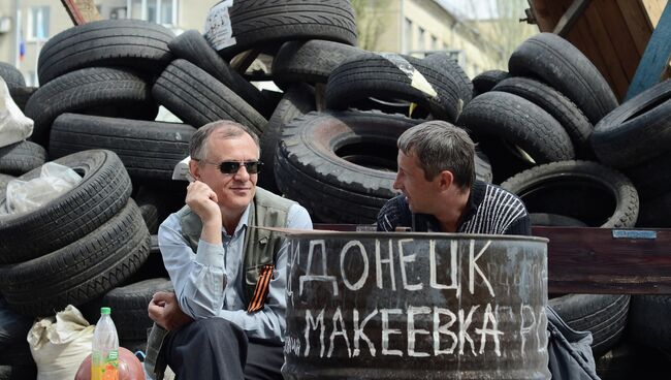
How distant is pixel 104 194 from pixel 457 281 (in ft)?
15.3

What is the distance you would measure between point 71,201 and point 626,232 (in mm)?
3717

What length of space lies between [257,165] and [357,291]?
1.18 meters

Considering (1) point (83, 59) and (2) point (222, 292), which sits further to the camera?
(1) point (83, 59)

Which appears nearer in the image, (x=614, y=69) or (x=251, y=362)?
(x=251, y=362)

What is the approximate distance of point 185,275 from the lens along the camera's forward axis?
3.88 m

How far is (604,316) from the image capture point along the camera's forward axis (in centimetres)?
670

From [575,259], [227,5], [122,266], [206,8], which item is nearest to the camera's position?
[575,259]

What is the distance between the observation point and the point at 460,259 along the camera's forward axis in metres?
2.98

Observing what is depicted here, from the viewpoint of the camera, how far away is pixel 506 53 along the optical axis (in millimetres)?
46906

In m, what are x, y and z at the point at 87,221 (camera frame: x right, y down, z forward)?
(-1.61, 0.20, 7.12)

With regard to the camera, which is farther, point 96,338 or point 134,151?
point 134,151

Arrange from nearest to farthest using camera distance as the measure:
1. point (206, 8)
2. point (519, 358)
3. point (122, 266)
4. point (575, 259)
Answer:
point (519, 358)
point (575, 259)
point (122, 266)
point (206, 8)

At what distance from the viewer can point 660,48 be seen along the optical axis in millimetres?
8211

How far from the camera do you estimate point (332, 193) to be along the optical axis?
7020mm

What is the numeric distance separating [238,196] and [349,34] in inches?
210

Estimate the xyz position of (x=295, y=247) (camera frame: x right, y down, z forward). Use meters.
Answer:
(-0.12, 0.17, 3.19)

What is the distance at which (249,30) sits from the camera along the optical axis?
873cm

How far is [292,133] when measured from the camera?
7.78 metres

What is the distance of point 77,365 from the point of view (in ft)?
22.7

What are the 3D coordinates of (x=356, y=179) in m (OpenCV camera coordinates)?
(0.14, -0.07, 7.03)

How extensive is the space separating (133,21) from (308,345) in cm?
667

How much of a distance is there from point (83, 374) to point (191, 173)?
1024 millimetres
